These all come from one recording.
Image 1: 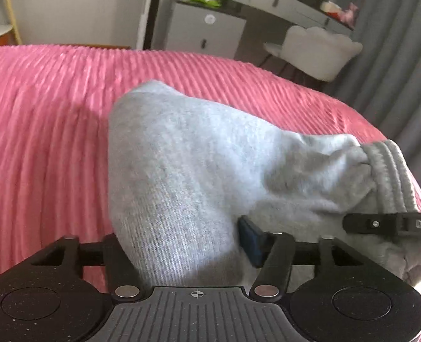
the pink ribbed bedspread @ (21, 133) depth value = 7in
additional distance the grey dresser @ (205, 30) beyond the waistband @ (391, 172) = 37in
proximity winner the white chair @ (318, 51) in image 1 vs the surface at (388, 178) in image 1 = the surface at (388, 178) in image 1
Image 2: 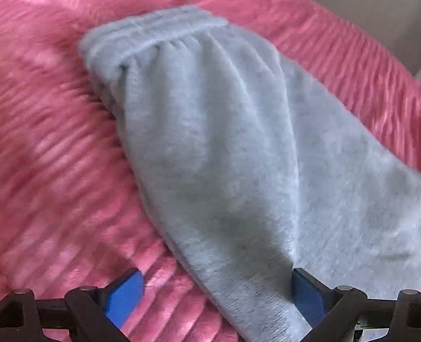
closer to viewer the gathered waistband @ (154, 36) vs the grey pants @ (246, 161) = the grey pants
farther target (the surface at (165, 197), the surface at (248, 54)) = the surface at (248, 54)
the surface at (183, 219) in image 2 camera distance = 6in
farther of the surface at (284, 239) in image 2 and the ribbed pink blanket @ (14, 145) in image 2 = the ribbed pink blanket @ (14, 145) in image 2
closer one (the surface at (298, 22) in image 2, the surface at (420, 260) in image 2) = the surface at (420, 260) in image 2
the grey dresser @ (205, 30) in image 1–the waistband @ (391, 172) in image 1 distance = 48in
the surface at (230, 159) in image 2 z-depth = 7in
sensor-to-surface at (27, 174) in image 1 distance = 6in
